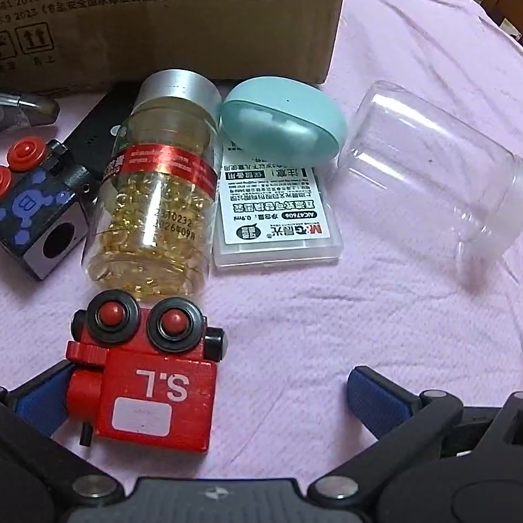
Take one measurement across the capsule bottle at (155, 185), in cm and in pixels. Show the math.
Real size ≈ 3.8 cm
Opposite edges: (115, 175), (215, 200)
Apparent size = √((215 − 115)² + (200 − 175)²) = 103 px
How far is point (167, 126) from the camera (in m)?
0.147
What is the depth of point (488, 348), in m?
0.153
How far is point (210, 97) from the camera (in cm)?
16.4
